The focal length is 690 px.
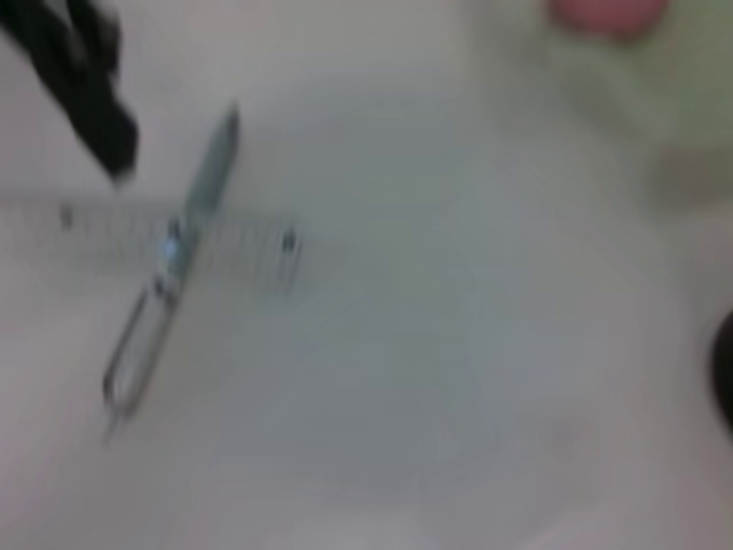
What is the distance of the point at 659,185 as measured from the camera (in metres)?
0.297

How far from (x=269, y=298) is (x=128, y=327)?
0.056m

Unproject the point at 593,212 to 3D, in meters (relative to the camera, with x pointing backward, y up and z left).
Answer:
(-0.294, 0.027, -0.093)

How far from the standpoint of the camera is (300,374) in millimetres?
271

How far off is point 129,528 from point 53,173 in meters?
0.163

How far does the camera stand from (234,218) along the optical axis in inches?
11.89

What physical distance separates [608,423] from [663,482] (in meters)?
0.026

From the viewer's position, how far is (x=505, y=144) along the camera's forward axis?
1.018 feet

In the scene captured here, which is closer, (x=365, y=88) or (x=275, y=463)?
(x=275, y=463)

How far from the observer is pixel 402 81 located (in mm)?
328

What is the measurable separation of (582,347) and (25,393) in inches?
8.57

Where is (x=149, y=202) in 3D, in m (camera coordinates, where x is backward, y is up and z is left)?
(-0.308, 0.033, 0.099)

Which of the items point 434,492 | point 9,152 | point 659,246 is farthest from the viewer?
point 9,152

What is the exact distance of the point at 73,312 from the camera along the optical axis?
0.288 meters

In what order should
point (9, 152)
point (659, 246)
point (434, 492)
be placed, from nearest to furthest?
point (434, 492) → point (659, 246) → point (9, 152)

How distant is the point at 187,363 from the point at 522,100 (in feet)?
0.618

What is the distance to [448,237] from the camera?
0.960ft

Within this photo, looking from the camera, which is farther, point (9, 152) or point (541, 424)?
point (9, 152)

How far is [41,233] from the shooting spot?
30.4 centimetres

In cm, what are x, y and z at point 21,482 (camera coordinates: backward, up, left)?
(-26.0, -7.7, 13.1)

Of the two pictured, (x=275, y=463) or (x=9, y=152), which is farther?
(x=9, y=152)

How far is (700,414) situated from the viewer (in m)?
0.256

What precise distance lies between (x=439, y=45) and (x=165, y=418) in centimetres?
21.1
